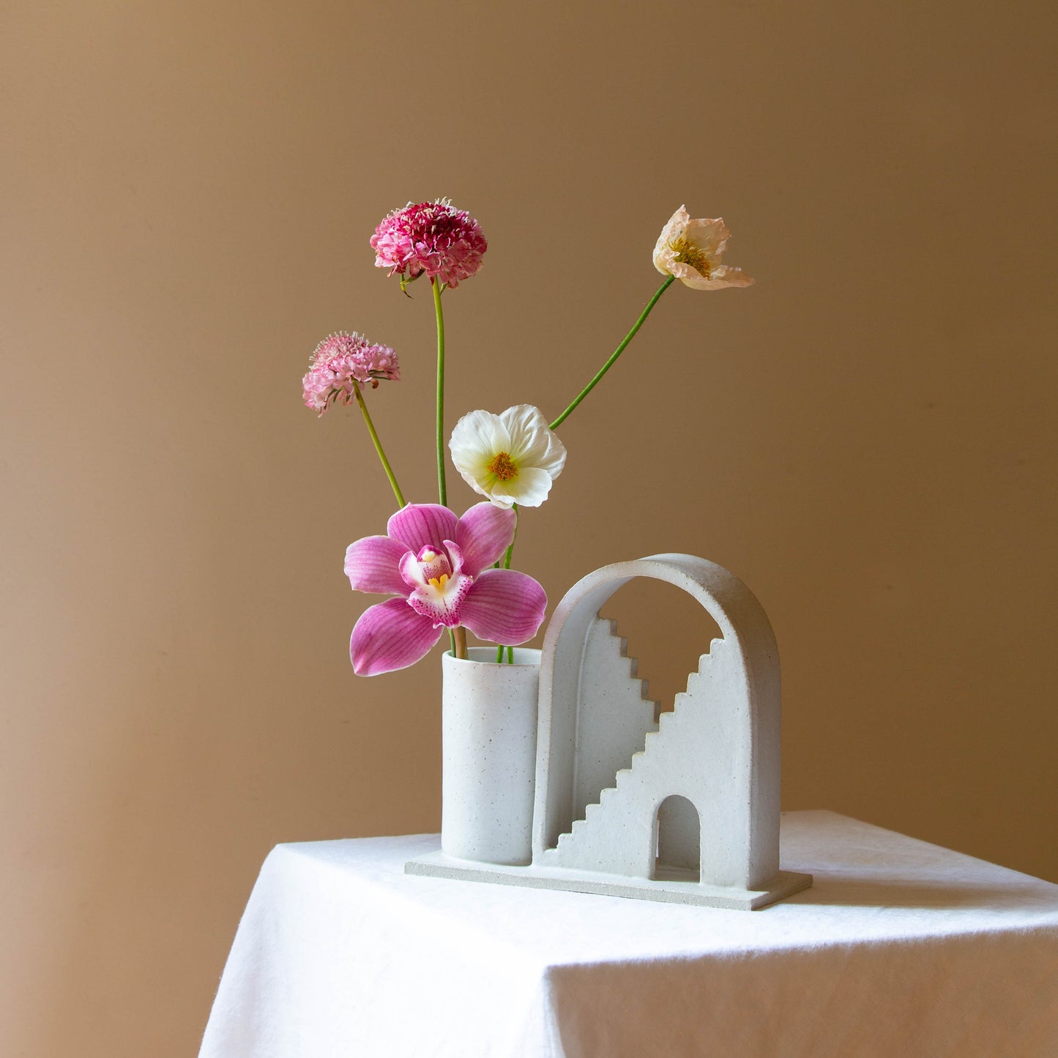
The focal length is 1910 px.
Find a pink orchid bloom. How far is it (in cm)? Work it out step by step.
Position in the image: (438, 585)
Endpoints: (354, 627), (527, 575)
Size in pixels = √((527 - 354)² + (627 - 575)²) = 181 px
Real size ≈ 8.4 cm
Depth = focal length · real size / size in pixels = 1910 · 8.4 / 181 = 88.6 cm
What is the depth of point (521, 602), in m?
0.891
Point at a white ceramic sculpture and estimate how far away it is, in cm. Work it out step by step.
Position in the image: (649, 767)
Endpoints: (627, 894), (691, 558)
Size in pixels = √((691 - 627)² + (894 - 558)²) = 342 px
Real size ≈ 15.7 cm
Depth = focal length · real size / size in pixels = 1910 · 15.7 / 342 = 87.7 cm
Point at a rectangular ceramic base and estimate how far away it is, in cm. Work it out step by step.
Position in the image: (611, 884)
Endpoints: (404, 867), (807, 887)
Size in pixels = √((807 - 404)² + (887 - 867)²) = 403 px
Real size ≈ 18.4 cm
Depth = focal length · real size / size in pixels = 1910 · 18.4 / 403 = 87.2 cm
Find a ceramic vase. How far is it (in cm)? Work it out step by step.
Position in the image: (487, 755)
Endpoints: (485, 862), (490, 646)
Size in pixels = √((490 - 485)² + (862 - 646)²) = 216 px
Real size ≈ 10.3 cm
Depth = focal length · real size / size in pixels = 1910 · 10.3 / 216 = 91.1 cm
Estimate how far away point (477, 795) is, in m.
0.912
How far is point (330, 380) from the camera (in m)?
0.912
